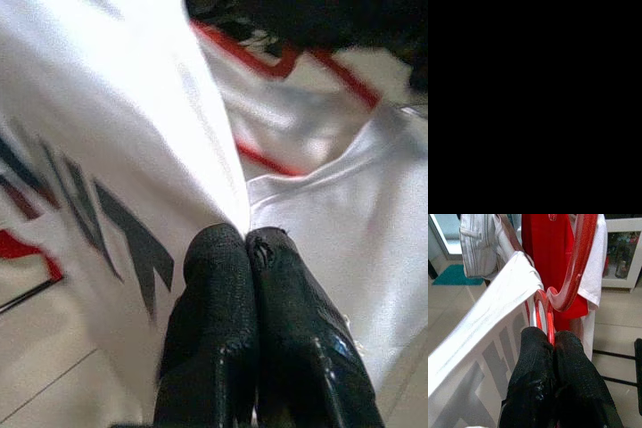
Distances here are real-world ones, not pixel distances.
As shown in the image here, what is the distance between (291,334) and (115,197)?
0.327 feet

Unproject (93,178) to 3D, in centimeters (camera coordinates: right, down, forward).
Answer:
(-5.0, -1.5, 15.1)

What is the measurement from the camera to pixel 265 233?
8.5 cm

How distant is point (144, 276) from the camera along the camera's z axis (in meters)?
0.155

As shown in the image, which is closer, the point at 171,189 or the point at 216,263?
the point at 216,263

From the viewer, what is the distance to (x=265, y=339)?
6.2 centimetres

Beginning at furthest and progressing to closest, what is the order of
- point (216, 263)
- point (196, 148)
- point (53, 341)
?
point (53, 341)
point (196, 148)
point (216, 263)

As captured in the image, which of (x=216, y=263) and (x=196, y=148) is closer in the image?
(x=216, y=263)

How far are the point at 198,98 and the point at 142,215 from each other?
0.146ft

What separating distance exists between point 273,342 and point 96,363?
872mm

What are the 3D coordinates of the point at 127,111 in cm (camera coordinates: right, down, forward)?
(-2.4, -2.9, 10.2)

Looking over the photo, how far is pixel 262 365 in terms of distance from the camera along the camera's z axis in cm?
6.2

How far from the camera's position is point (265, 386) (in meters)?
0.062

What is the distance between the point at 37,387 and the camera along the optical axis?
2.573ft

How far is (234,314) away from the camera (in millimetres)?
61

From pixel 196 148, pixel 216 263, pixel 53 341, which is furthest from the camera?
pixel 53 341

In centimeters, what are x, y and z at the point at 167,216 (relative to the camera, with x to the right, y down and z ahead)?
(-1.4, 0.1, 11.0)

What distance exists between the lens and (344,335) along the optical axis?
0.203 feet

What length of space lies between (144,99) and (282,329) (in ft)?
0.239

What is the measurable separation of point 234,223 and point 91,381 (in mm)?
853

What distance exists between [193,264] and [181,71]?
63 millimetres

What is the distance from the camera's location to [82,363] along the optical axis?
81.8 cm
